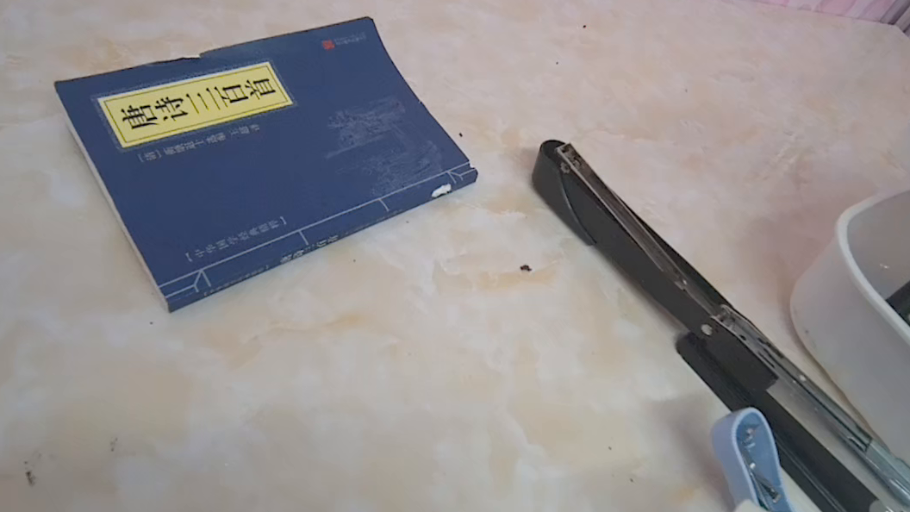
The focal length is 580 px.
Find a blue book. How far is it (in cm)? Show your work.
Pixel: (258, 147)
Edge pixels: (110, 198), (400, 75)
Apparent size = sqrt((400 - 110)^2 + (198 - 75)^2) = 315 px
Physical size: about 17.9 cm
Depth = focal length * physical size / apparent size = 580 * 17.9 / 315 = 33.0 cm
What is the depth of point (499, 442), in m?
0.27
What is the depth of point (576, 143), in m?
0.42
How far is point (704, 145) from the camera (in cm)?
46.7
